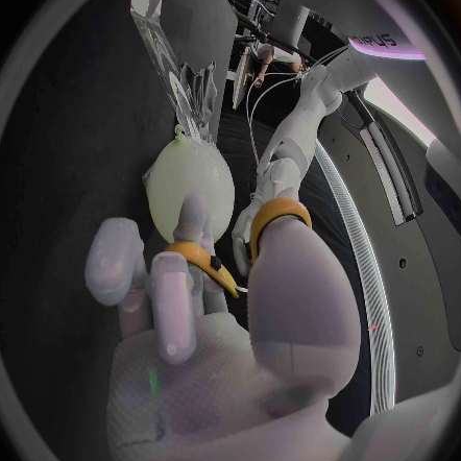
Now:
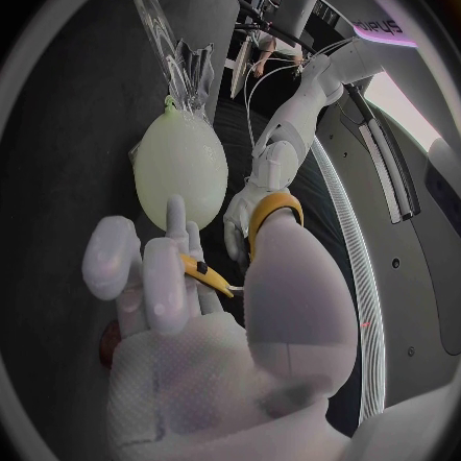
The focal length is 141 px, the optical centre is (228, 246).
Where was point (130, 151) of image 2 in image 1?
[144, 176]
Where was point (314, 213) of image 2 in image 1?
[320, 218]
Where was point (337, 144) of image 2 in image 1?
[339, 147]
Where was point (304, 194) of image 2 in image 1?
[309, 200]
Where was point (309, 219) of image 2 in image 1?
[315, 225]
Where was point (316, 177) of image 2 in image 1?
[320, 182]
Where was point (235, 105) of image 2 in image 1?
[237, 115]
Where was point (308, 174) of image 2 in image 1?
[312, 180]
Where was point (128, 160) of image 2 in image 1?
[142, 183]
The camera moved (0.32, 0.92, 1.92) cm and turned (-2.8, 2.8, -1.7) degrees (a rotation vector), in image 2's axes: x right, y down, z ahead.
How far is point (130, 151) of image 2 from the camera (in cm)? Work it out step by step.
Same point in image 1: (144, 176)
Lens distortion: too large to triangulate
Estimated depth: about 16.2 cm
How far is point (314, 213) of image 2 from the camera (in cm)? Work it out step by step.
Same point in image 1: (320, 218)
Lens distortion: too large to triangulate
Estimated depth: about 128.3 cm
